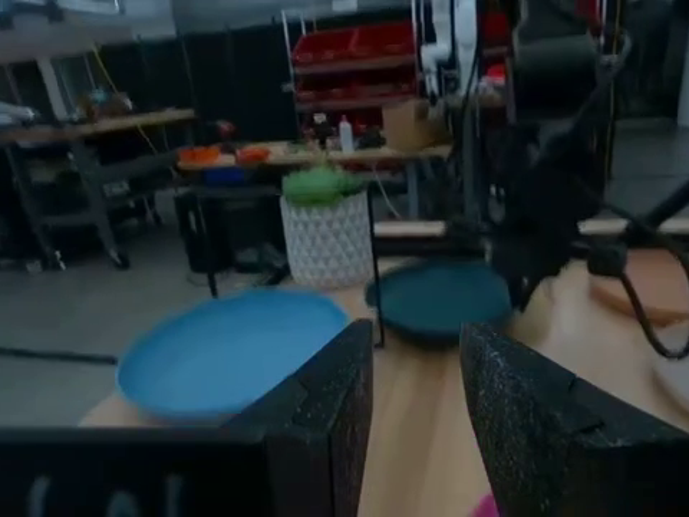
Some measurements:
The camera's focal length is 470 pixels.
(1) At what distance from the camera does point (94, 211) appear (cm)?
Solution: About 364.6cm.
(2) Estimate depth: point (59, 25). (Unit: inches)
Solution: About 180.2in.
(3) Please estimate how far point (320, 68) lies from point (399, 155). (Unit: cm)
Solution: About 122.4cm.
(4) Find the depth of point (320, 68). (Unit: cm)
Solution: About 359.4cm.
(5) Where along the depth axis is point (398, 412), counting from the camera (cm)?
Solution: About 38.8cm.
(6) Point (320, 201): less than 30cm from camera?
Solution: No.
